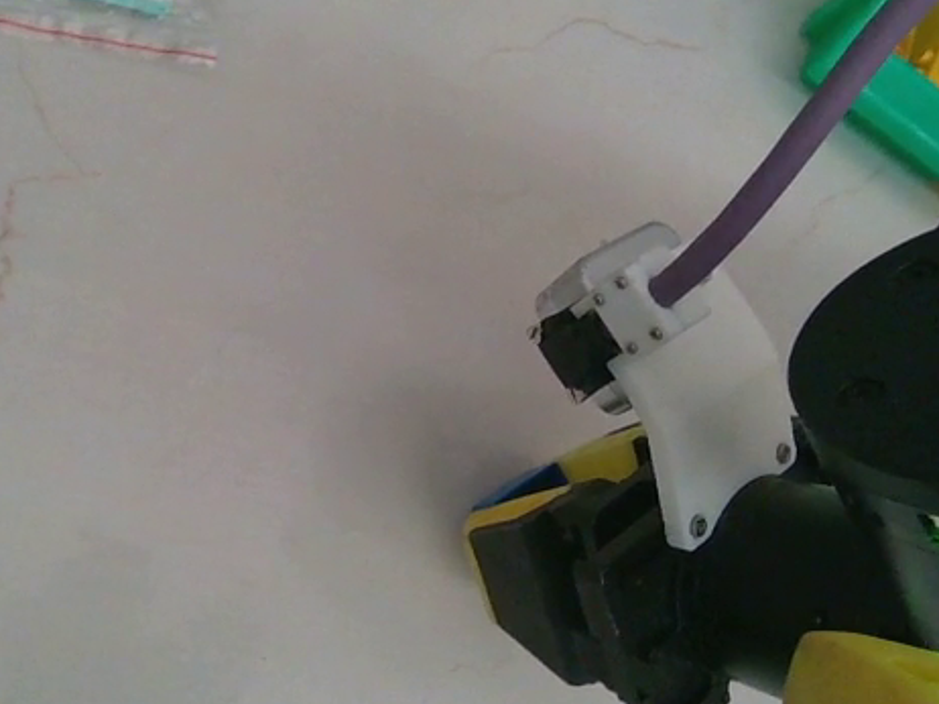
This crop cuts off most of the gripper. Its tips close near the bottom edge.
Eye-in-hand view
How big is the sideways gap from the hand to the green end bin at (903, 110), and which way? [millimeters]
right 258mm

Measured only along the gripper's pointing direction, how far away from the fingertips is the green end bin? [millimeters]
about 343mm

